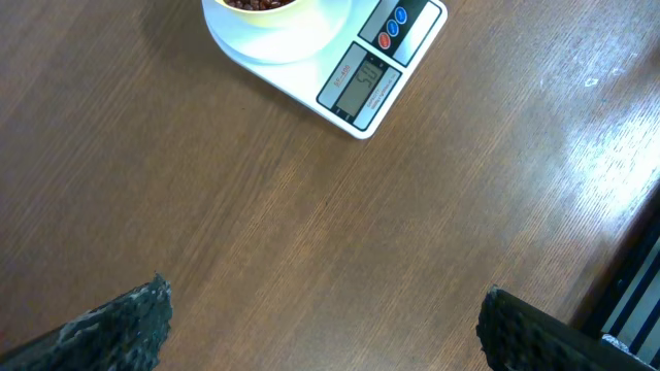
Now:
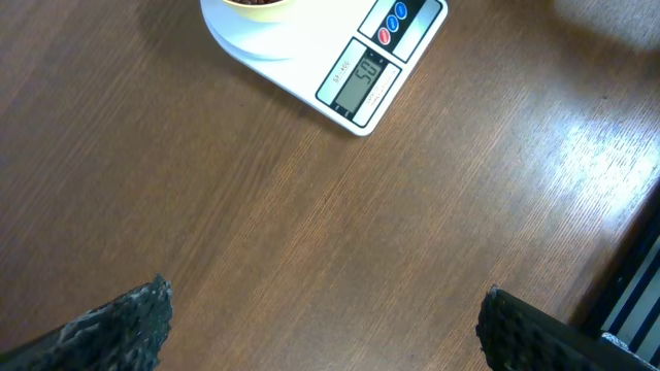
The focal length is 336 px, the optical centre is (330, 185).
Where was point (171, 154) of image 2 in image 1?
[174, 157]
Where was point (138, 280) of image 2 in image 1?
[140, 281]
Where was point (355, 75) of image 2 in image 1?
[355, 79]
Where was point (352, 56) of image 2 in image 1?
[352, 60]
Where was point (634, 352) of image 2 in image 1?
[635, 354]
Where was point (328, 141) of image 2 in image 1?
[329, 144]
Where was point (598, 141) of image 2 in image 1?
[597, 143]
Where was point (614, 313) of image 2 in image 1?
[614, 315]
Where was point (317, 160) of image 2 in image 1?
[318, 163]
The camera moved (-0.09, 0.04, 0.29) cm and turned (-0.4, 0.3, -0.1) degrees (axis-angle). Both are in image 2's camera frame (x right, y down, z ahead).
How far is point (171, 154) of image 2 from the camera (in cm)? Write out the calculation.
Same point in image 1: (174, 157)
Lens distortion: small
Without the rotation = (174, 157) rotated by (0.4, -0.3, 0.1) degrees = (172, 154)
Parallax in x = 172 − 171 = 1 px, too small to triangulate
Depth ≈ 33.6 cm
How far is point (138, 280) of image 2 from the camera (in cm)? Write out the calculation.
Same point in image 1: (140, 281)
Lens distortion: small
Without the rotation = (140, 281) rotated by (0.4, -0.3, 0.1) degrees = (138, 278)
Parallax in y = 278 − 280 = -2 px, too small to triangulate
Depth ≈ 32.9 cm
